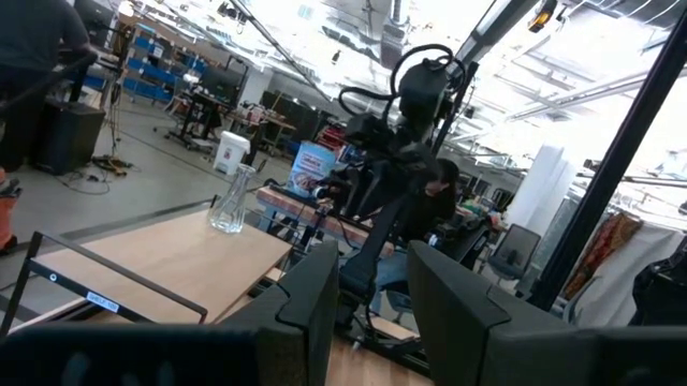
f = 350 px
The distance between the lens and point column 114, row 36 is 373.7 cm.
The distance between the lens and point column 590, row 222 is 69.7 cm.
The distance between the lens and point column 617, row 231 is 368.1 cm.
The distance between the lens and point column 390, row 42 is 415.1 cm.
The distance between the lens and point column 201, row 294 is 43.9 cm.
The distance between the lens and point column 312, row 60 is 517.2 cm.
